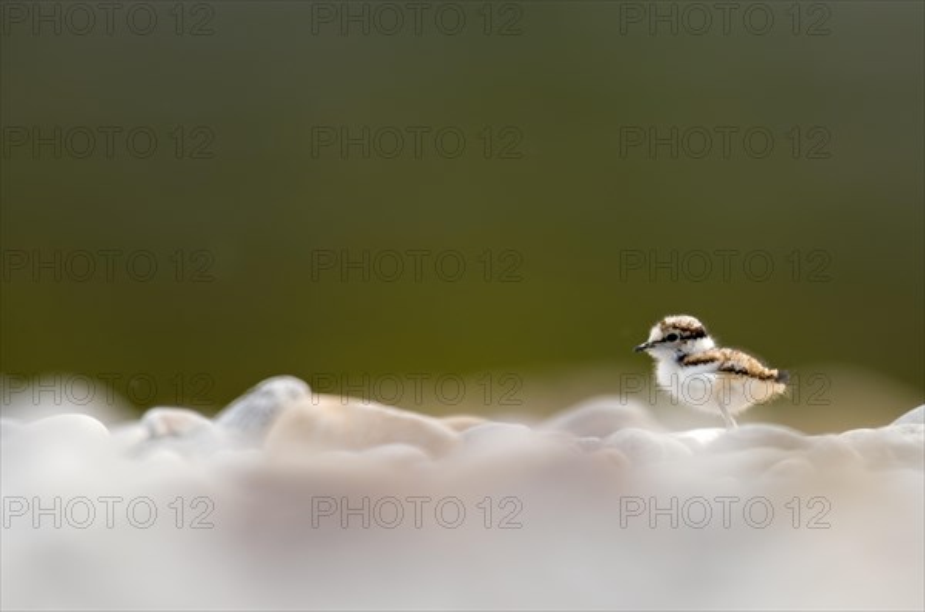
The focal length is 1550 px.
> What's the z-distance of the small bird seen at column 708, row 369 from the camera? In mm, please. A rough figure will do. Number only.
673
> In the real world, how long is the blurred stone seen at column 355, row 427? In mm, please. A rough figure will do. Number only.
65
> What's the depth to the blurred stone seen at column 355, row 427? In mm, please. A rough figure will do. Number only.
536
